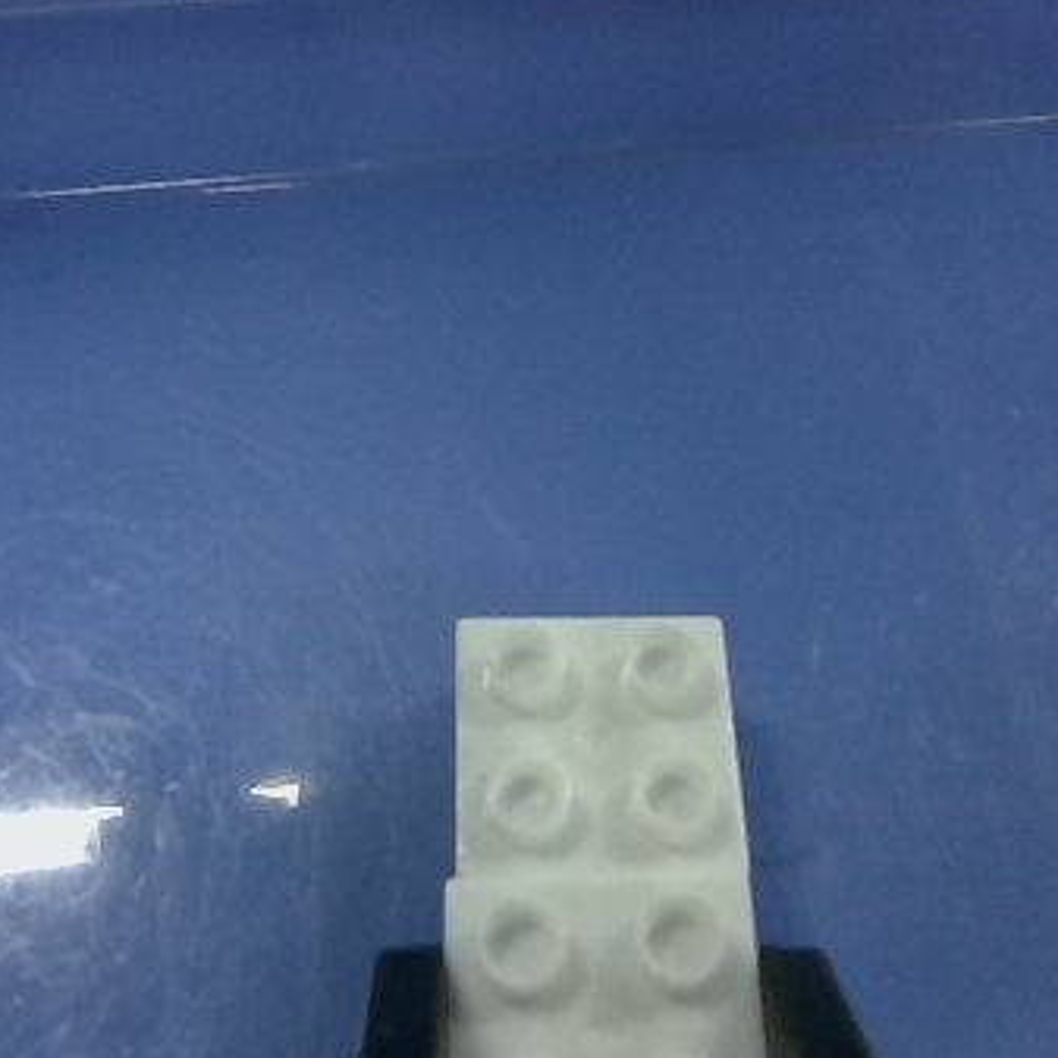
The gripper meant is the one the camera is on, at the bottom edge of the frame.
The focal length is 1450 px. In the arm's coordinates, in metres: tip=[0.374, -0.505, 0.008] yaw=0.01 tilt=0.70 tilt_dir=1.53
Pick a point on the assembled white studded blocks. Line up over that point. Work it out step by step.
Assembled white studded blocks: at (591, 767)
Spot straight below the gripper: (603, 1050)
Offset right in the picture ≈ -0.001 m
Offset up in the picture ≈ 0.028 m
Picture right, in the arm's axes = (cos(yaw), sin(yaw)) = (cos(0.01), sin(0.01)) = (1.000, 0.010)
Picture up, in the arm's axes = (-sin(yaw), cos(yaw)) = (-0.010, 1.000)
Move = offset right · picture right + offset up · picture up = -0.001 · (1.000, 0.010) + 0.028 · (-0.010, 1.000) = (-0.001, 0.028) m
Target = tip + move = (0.374, -0.505) + (-0.001, 0.028) = (0.373, -0.477) m
Length of the move = √((-0.001)² + 0.028²) = 0.028 m
Lined up before the move (within 0.02 m)? 0.028 ≥ 0.02, so no
